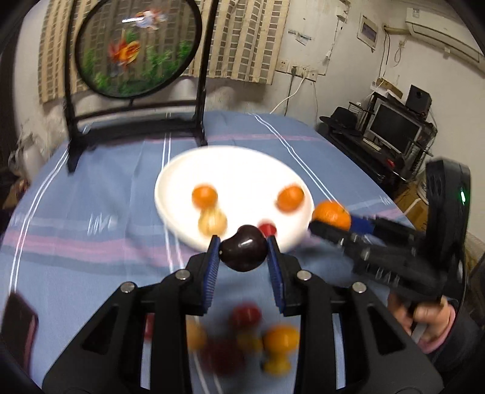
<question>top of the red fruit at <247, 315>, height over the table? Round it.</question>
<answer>1 inch</answer>
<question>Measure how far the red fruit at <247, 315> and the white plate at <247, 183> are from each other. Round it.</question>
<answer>9 inches</answer>
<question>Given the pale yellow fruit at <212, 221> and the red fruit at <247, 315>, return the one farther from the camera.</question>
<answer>the pale yellow fruit</answer>
